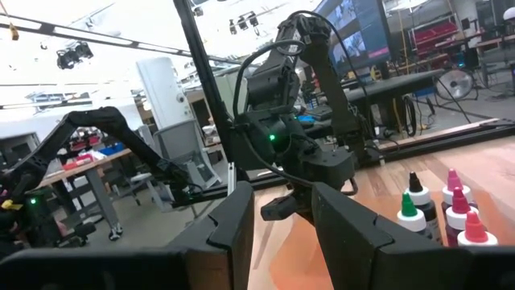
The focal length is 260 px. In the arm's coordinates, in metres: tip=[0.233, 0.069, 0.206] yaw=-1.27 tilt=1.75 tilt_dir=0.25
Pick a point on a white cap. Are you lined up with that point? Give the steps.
White cap: pixel (414, 222)
Going straight down, the gripper lands: below the picture
Offset right in the picture ≈ 0.127 m
Offset up in the picture ≈ 0.154 m
Picture right, in the arm's axes = (cos(yaw), sin(yaw)) = (cos(-1.27), sin(-1.27)) = (0.296, -0.955)
Picture up, in the arm's axes = (-sin(yaw), cos(yaw)) = (0.955, 0.296)
Move = offset right × picture right + offset up × picture up = 0.127 × (0.296, -0.955) + 0.154 × (0.955, 0.296) = (0.185, -0.076) m
New position = tip + move = (0.233, 0.069) + (0.185, -0.076) = (0.418, -0.007) m
Length of the move = √(0.185² + (-0.076)²) = 0.200 m
Lined up (within 0.02 m)? 0.200 ≥ 0.02, so no
